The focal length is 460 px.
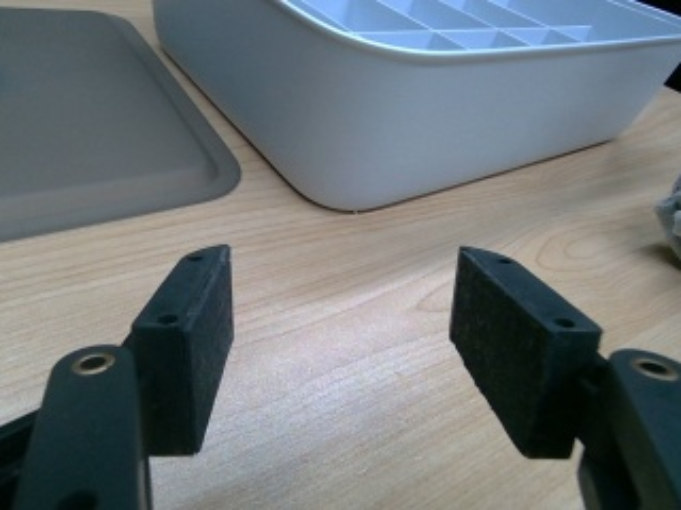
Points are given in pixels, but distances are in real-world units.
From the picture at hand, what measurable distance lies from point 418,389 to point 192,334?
4.01 inches

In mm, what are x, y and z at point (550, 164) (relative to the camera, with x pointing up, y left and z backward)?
(58, -133, -307)

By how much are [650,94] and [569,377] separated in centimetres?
33.2

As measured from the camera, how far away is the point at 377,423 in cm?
14.0

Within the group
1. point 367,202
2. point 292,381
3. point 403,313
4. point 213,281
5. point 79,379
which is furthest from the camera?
point 367,202

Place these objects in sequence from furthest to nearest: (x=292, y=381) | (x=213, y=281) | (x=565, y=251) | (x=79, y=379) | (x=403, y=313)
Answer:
(x=565, y=251)
(x=403, y=313)
(x=292, y=381)
(x=213, y=281)
(x=79, y=379)

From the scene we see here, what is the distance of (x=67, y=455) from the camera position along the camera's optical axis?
0.048 m

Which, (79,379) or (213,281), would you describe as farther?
(213,281)

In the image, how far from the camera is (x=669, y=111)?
452 millimetres

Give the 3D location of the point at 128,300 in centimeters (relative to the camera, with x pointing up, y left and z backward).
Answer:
(-1.5, 7.1, -14.9)

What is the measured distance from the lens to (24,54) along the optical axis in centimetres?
24.9

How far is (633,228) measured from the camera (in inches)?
10.66

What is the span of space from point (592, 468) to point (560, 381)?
1.2cm

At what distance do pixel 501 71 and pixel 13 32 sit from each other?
0.283 metres

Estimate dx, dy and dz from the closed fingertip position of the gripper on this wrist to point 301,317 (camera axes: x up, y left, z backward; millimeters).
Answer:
(-16, 14, -50)

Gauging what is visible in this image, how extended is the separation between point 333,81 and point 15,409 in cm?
14.6

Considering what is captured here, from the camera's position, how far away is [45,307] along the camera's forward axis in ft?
0.456

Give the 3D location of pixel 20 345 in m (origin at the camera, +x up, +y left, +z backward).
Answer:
(-0.027, 0.095, -0.128)

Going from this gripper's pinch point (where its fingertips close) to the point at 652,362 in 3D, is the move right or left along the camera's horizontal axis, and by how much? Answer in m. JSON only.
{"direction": "right", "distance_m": 0.044}

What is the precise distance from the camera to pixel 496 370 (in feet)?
0.282

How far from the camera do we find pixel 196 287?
80mm

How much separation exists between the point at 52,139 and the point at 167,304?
0.571 feet

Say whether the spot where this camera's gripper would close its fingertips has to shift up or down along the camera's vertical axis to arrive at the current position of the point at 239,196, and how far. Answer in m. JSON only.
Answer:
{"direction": "up", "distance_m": 0.033}

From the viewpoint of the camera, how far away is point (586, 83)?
25.4 centimetres

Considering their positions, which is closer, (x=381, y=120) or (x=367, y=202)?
(x=381, y=120)

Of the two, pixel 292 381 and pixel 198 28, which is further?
pixel 198 28

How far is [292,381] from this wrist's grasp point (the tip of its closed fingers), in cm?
4.7
